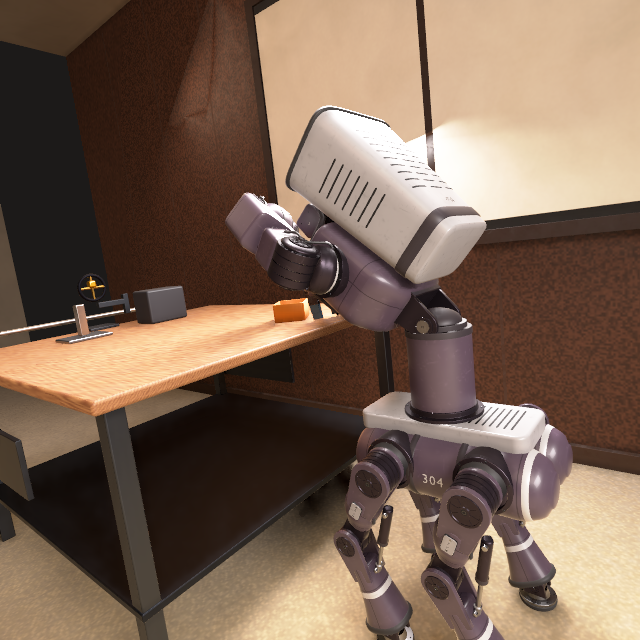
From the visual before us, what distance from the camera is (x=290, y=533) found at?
1674 mm

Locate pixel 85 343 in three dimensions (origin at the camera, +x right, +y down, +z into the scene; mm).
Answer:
(-916, 92, 1736)

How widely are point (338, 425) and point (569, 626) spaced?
1.082m

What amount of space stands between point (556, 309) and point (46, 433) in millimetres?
3247

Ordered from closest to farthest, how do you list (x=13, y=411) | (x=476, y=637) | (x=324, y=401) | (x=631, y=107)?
(x=476, y=637)
(x=631, y=107)
(x=324, y=401)
(x=13, y=411)

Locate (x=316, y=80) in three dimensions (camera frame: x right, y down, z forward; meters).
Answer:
(-0.018, -1.262, 2.342)

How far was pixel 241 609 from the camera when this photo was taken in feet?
4.387

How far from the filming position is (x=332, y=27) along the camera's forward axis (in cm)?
222.5

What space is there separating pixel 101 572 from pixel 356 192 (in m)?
1.203

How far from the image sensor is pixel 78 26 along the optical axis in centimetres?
353.9

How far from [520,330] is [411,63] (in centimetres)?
130.4

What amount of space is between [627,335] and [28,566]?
2453 millimetres

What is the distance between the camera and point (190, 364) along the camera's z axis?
1159 mm

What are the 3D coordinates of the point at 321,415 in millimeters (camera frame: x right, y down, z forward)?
(7, 466, 2169)

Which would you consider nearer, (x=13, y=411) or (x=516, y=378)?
(x=516, y=378)

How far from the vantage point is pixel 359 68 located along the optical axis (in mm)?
2177

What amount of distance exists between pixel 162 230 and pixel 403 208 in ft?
9.949

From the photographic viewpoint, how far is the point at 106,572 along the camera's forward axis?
120.5 centimetres

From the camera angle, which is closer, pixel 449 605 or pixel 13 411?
pixel 449 605

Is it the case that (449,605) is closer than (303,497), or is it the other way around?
(449,605)

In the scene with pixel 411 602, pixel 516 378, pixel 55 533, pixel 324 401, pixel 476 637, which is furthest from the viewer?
pixel 324 401

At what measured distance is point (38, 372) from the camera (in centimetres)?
128.0

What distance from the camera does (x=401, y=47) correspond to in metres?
2.028
